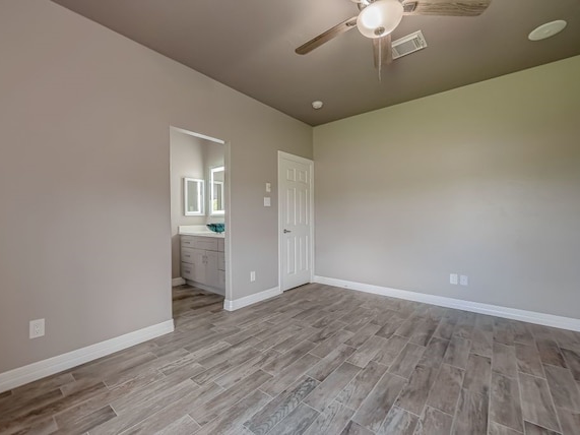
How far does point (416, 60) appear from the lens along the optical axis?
2733 millimetres

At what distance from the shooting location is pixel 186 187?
4.73 metres

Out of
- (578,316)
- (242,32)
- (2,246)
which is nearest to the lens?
(2,246)

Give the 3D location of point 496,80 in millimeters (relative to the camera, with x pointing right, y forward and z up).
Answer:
(2401, 3140, 1600)

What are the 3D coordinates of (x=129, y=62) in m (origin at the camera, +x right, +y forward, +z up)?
(-1.48, 2.31, 1.42)

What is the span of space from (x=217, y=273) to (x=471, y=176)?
3.60 metres

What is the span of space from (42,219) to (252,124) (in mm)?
2502

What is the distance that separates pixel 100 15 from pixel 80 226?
1699mm

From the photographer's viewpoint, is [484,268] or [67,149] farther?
[484,268]

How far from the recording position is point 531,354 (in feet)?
7.55

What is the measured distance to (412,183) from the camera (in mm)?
3719

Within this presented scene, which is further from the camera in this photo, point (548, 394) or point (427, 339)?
point (427, 339)

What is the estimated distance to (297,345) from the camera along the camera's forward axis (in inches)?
94.2

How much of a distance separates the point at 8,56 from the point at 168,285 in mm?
2138

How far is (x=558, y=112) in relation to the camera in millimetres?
2866

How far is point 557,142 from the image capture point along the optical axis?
9.43 ft

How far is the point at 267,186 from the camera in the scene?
3.77 meters

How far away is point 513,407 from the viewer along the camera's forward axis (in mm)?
1679

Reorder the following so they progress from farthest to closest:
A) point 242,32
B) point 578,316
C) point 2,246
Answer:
point 578,316 → point 242,32 → point 2,246

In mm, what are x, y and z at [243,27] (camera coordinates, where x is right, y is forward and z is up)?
(-405, 2185, 1612)

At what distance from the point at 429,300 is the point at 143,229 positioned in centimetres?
359

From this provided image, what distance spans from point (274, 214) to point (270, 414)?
263 cm

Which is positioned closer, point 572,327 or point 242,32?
point 242,32
